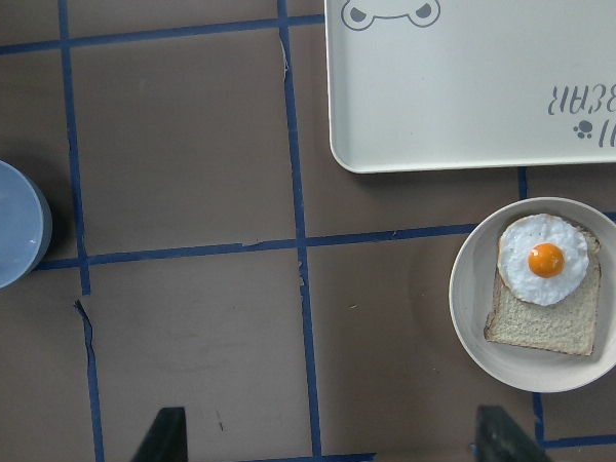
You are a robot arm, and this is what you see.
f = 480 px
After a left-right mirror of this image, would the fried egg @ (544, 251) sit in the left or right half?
left

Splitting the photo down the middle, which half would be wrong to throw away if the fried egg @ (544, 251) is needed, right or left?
right

